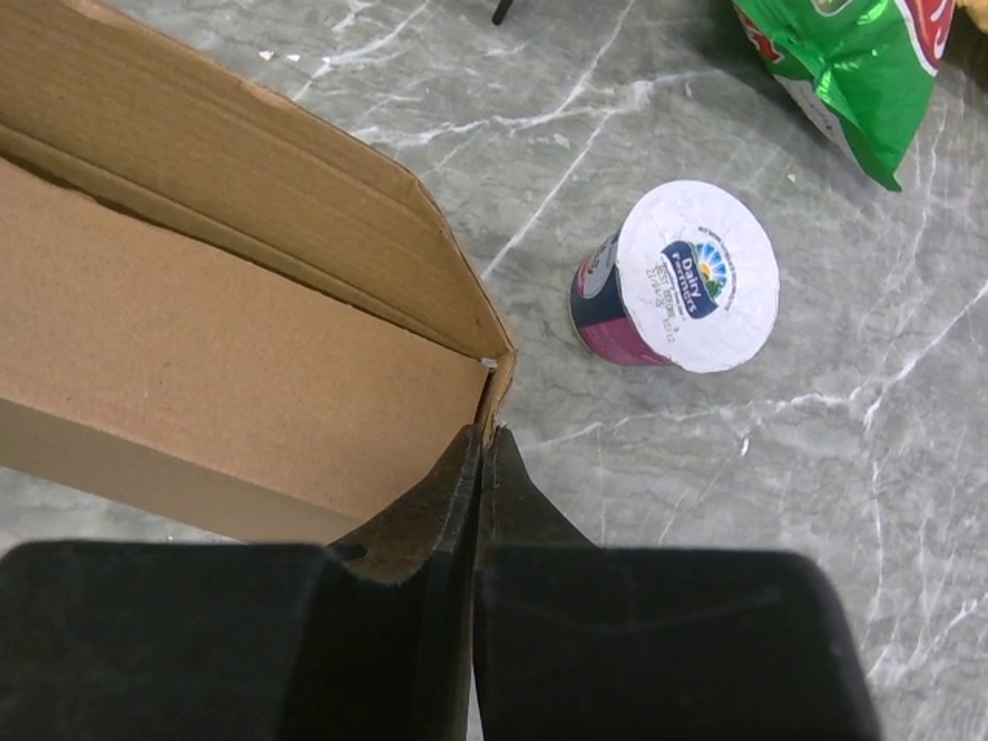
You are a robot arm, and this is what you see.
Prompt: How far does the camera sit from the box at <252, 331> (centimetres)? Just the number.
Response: 14.3

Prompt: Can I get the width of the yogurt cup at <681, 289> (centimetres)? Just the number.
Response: 7.8

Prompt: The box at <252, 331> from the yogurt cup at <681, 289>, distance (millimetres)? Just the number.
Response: 150

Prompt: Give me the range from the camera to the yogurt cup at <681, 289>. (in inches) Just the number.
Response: 8.8

